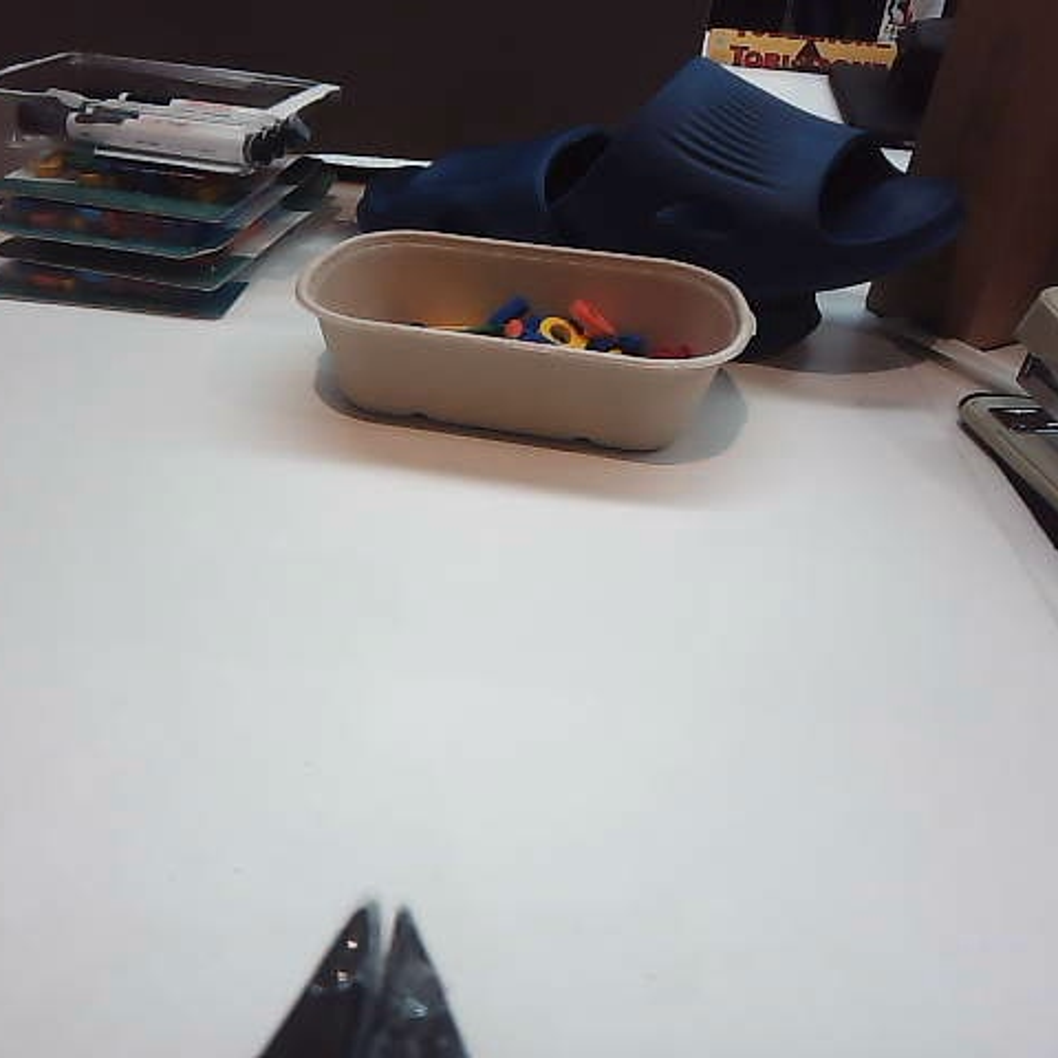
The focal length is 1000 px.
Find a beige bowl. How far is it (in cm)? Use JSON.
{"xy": [378, 285], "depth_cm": 47.5}
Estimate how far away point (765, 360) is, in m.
0.50
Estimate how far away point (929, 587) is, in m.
0.35
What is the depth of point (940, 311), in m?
0.52
